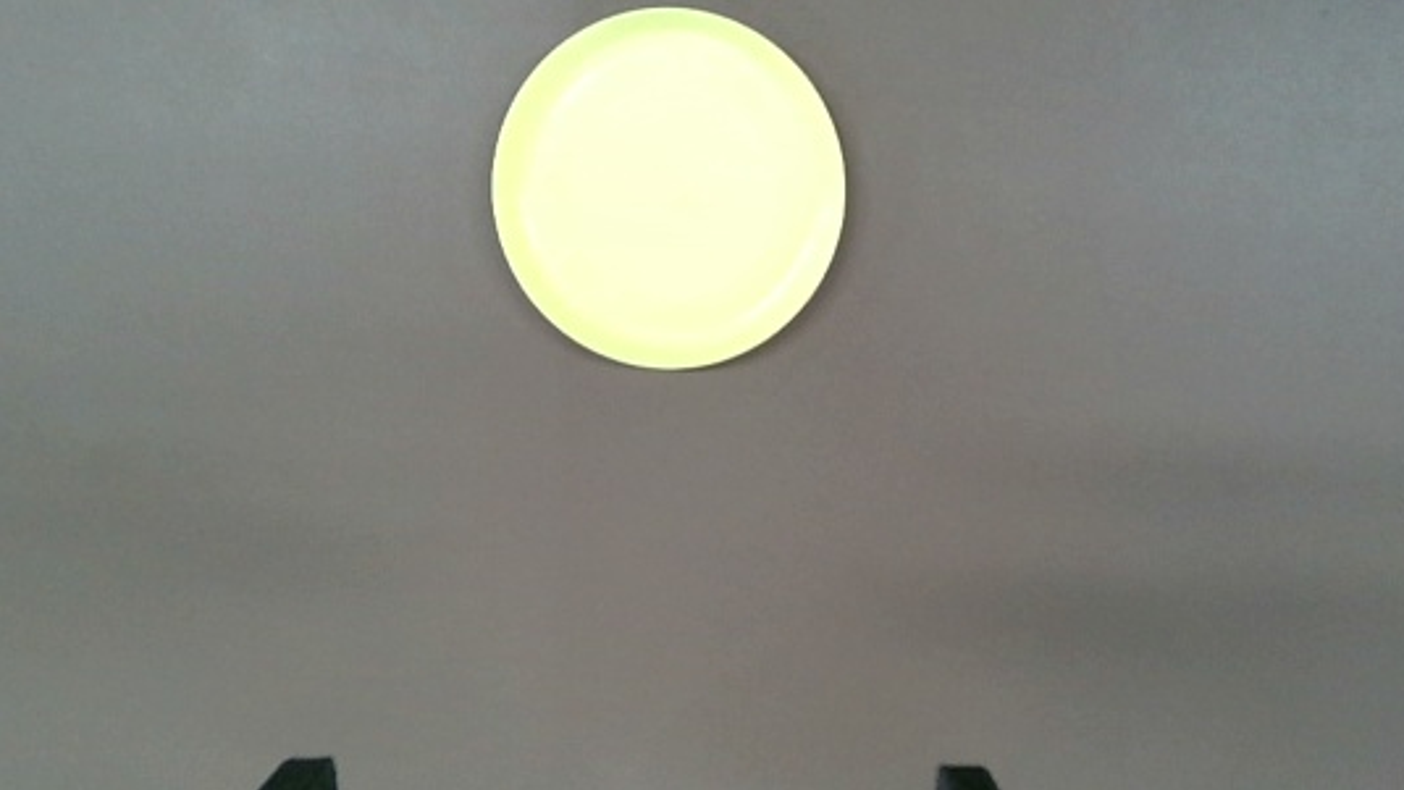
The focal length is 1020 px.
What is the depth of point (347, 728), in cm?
61.9
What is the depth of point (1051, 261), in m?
0.545
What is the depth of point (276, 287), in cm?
56.7
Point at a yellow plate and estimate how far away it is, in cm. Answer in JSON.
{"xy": [670, 153], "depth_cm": 54.1}
